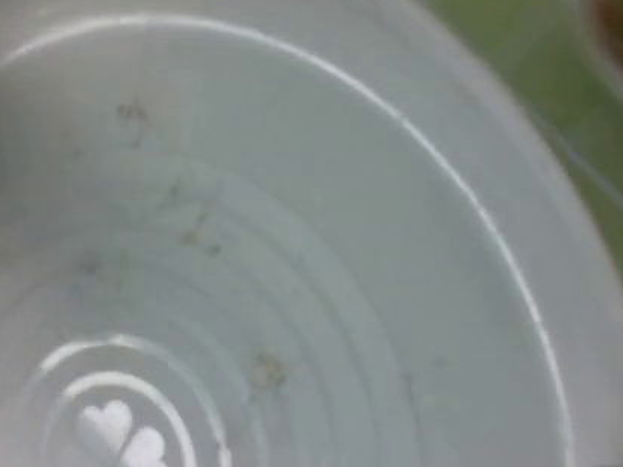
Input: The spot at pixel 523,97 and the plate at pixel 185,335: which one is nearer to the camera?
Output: plate at pixel 185,335
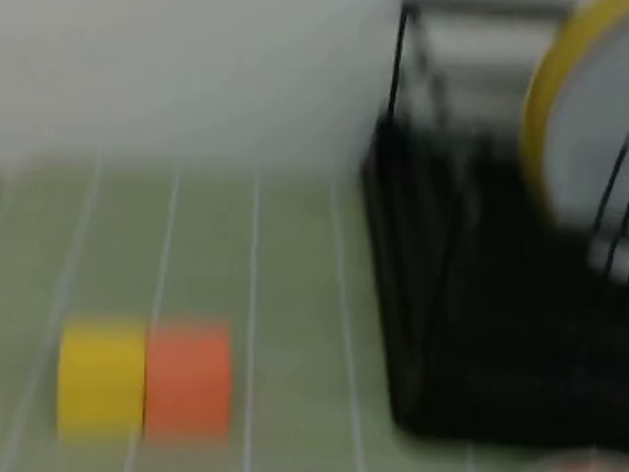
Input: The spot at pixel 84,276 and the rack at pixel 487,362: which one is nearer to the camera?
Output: rack at pixel 487,362
